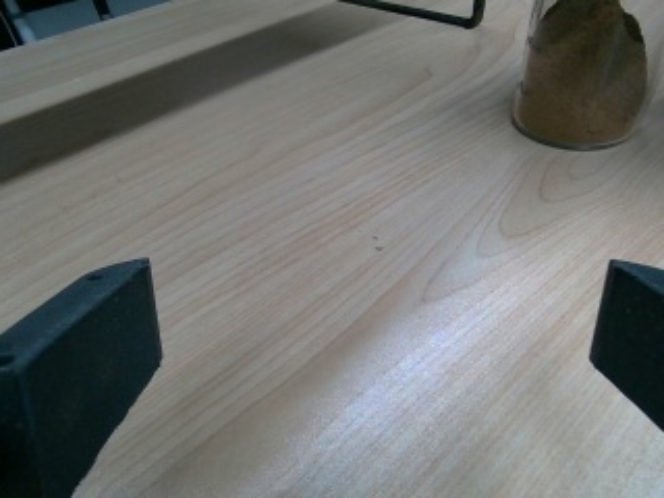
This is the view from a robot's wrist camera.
the jar at column 582, row 84 range from camera:
15.7 cm.
the spot at pixel column 285, row 142 distance from viewpoint:
19.3 cm.
nearer the camera, the spot at pixel column 528, row 459 or the spot at pixel column 600, row 81:
The spot at pixel column 528, row 459.
the spot at pixel column 598, row 106 observed depth:
16.0 cm.
